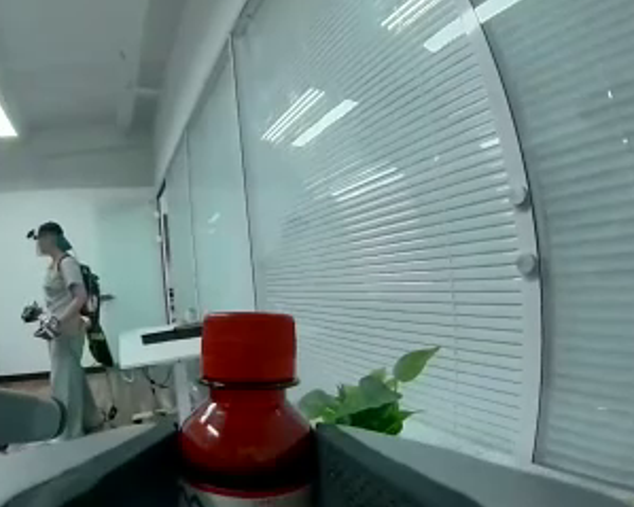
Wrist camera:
The small bottle located at <249, 482> appears at a camera distance of 7.4 cm.
The nearer to the camera, of the point at <174, 185> and the point at <259, 177>, is the point at <259, 177>.
The point at <217, 438> is at a depth of 7.8 cm.
The point at <143, 251> is farther from the camera than the point at <323, 58> by 286.4 cm.
